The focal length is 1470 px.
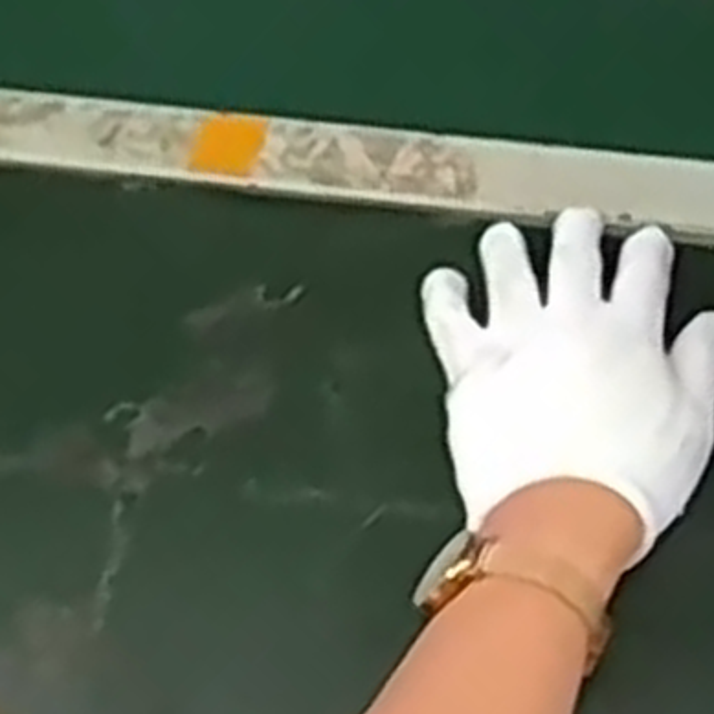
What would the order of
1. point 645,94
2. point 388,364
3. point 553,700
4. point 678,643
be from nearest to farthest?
point 553,700 → point 678,643 → point 388,364 → point 645,94

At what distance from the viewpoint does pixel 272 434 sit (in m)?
0.578

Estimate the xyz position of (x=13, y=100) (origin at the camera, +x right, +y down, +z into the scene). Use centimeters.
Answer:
(-15.3, -11.5, 67.7)

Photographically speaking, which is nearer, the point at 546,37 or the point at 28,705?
the point at 28,705

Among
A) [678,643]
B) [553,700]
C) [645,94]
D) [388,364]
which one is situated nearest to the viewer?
[553,700]

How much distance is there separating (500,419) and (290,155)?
0.176 m

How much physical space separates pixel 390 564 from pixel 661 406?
117mm

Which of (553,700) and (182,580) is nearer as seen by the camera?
(553,700)

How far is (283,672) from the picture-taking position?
0.529 metres

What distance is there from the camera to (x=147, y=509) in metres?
0.566

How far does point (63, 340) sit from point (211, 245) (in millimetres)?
73

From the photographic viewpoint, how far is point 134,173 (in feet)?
2.137

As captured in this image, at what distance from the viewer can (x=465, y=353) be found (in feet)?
1.869

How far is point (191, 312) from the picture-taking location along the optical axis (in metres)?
0.611

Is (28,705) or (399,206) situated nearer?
(28,705)

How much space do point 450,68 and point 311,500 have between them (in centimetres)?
30.3

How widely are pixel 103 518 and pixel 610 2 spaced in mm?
395

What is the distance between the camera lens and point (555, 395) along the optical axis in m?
0.534

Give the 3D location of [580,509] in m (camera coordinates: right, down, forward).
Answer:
(0.076, 0.052, 0.491)

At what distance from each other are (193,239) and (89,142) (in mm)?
73

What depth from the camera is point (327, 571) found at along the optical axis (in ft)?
1.798

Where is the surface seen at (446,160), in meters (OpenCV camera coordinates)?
(0.039, -0.086, 0.642)

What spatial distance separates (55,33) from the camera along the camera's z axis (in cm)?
78.1
